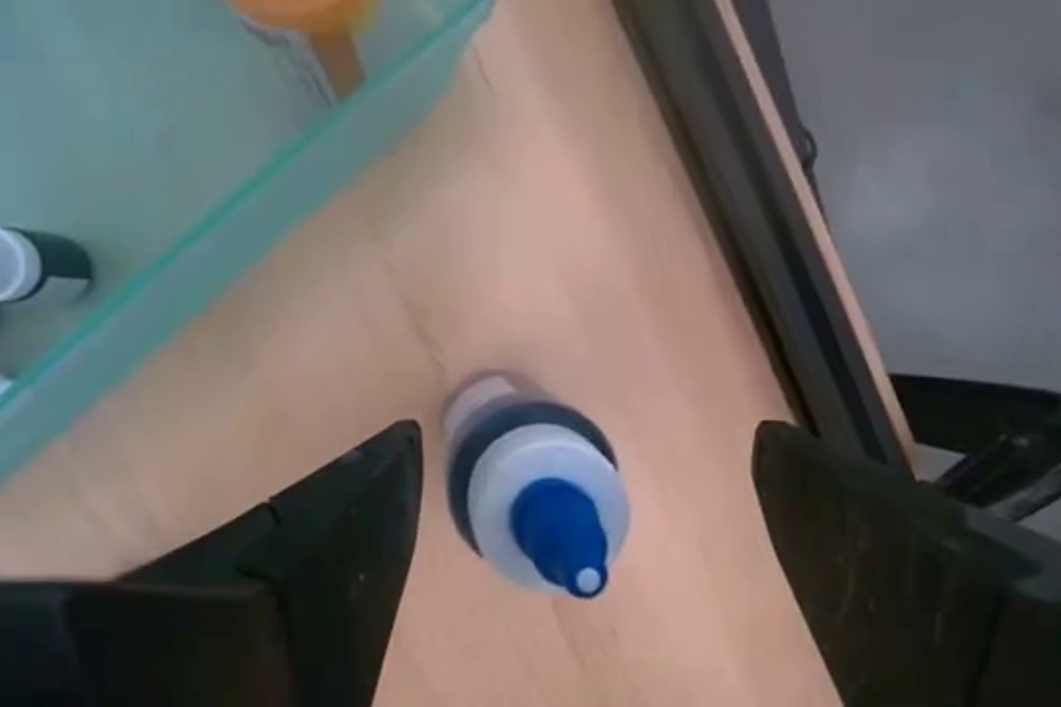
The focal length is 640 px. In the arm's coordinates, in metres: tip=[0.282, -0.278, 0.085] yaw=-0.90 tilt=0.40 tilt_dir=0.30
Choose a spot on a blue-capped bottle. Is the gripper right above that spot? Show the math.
Blue-capped bottle: pixel (539, 505)
Where the gripper would land: (577, 460)
Error right in the image ≈ -0.008 m
Error up in the image ≈ -0.005 m
Image right, in the arm's axes = (cos(yaw), sin(yaw)) = (cos(-0.90), sin(-0.90)) = (0.622, -0.783)
Image up, in the arm's axes = (-sin(yaw), cos(yaw)) = (0.783, 0.622)
Move = error right · image right + error up · image up = -0.008 · (0.622, -0.783) + (-0.005) · (0.783, 0.622) = (-0.009, 0.003) m
Target = tip + move = (0.282, -0.278) + (-0.009, 0.003) = (0.273, -0.275) m
Length of the move = √((-0.009)² + 0.003²) = 0.009 m
Lined up (within 0.02 m)? 0.009 < 0.02, so yes
